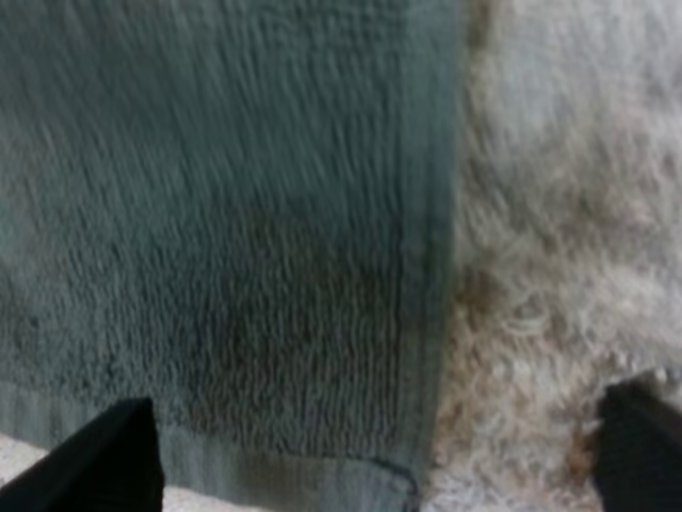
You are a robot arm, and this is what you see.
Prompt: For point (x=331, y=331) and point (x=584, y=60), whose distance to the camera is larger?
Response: point (x=331, y=331)

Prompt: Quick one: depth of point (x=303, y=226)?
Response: 122 mm

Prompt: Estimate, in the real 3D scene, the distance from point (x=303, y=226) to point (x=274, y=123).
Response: 20 mm

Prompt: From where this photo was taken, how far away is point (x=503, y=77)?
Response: 101 mm

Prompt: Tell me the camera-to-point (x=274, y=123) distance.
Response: 115 mm

